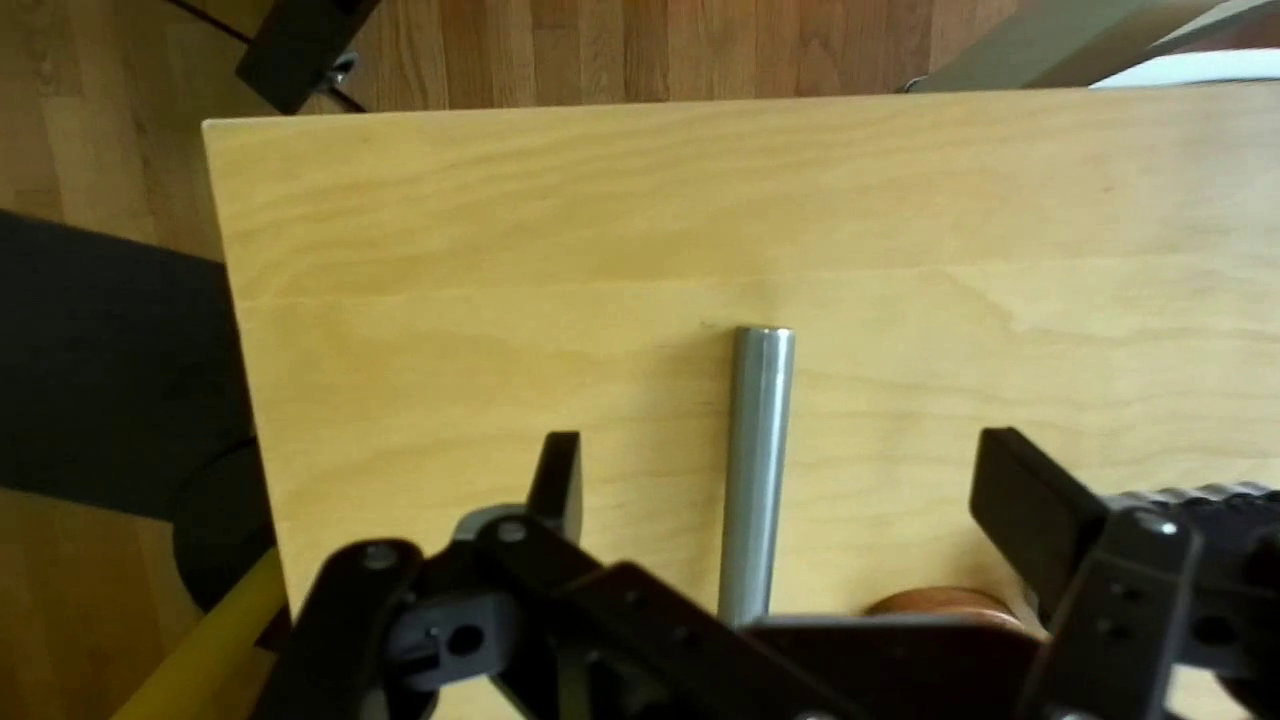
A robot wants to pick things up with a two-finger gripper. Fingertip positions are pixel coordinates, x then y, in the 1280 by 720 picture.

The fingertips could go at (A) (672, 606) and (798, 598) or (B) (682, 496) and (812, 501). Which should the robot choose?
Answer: B

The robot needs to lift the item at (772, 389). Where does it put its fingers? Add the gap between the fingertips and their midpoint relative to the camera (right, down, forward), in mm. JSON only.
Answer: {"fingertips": [[695, 466], [804, 468]], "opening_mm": 43, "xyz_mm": [41, 40, 286]}

